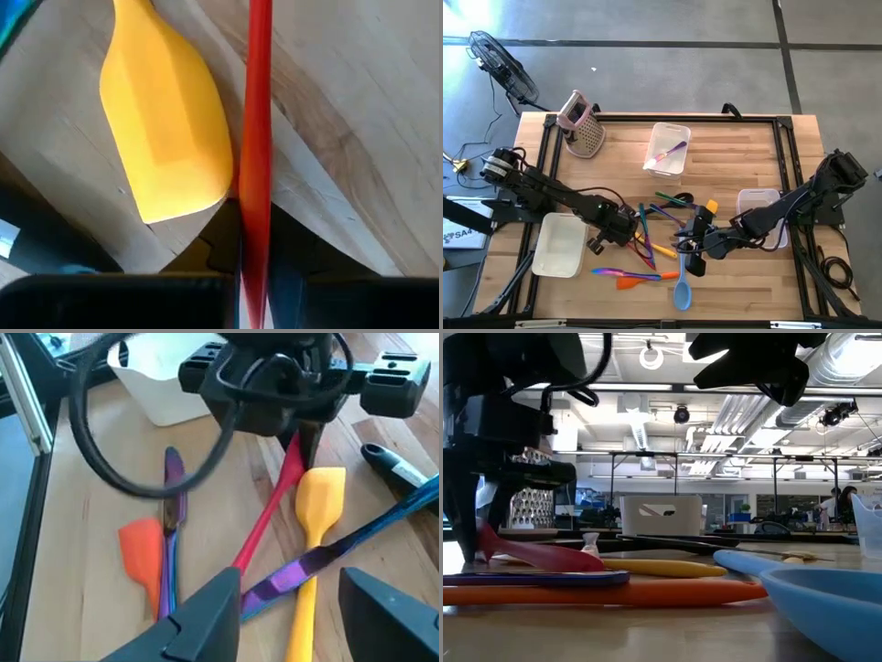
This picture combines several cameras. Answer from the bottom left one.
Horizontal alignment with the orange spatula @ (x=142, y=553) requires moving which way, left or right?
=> From what I can see, left.
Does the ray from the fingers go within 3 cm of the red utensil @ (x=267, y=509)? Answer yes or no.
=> no
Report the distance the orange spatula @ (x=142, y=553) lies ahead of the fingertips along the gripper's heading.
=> That'd be 189 mm.
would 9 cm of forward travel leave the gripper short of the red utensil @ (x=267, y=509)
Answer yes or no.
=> yes
